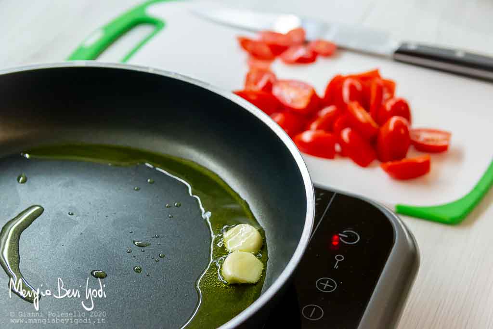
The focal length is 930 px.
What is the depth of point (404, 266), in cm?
52.8
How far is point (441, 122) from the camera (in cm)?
67.5
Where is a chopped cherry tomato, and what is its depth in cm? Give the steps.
Position in the image: (408, 167)
Edge pixels: (382, 168), (430, 164)
Size in pixels = √((430 − 382)² + (168 − 164)²) = 48 px
Physical size ≈ 3.2 cm
Distance = focal length × physical size ÷ size in pixels = 930 × 3.2 ÷ 48 = 62.0 cm
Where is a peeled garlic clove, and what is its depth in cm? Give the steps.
Position in the image: (241, 268)
Edge pixels: (221, 268), (263, 268)
Size in pixels = 263 − 221 = 42 px
Physical size ≈ 2.3 cm
Distance = focal length × physical size ÷ size in pixels = 930 × 2.3 ÷ 42 = 50.9 cm
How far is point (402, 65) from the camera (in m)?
0.729
